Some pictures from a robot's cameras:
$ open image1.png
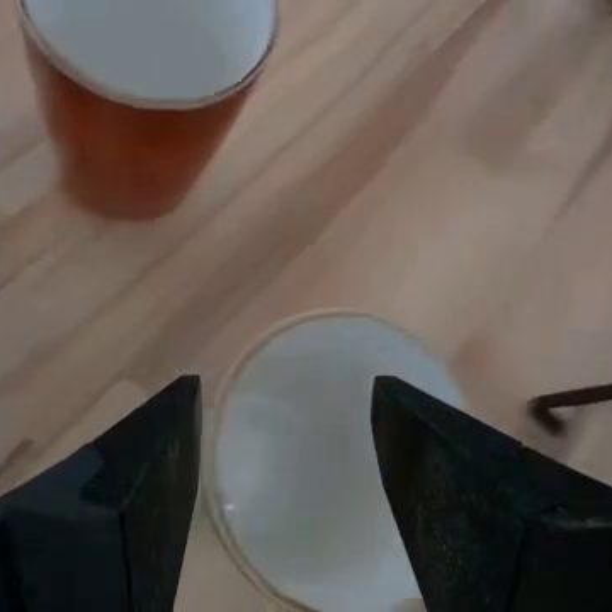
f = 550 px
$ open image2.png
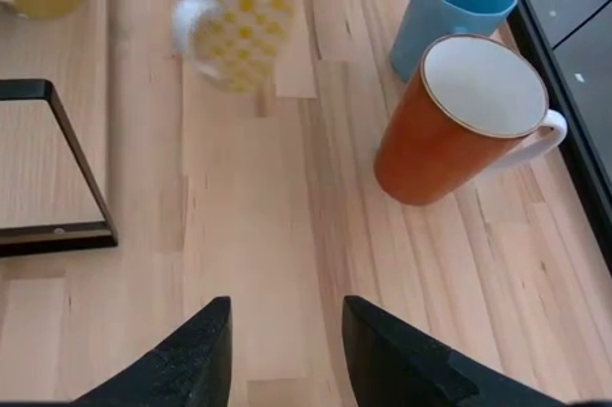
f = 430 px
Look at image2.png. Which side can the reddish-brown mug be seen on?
right
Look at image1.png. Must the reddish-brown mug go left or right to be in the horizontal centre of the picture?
right
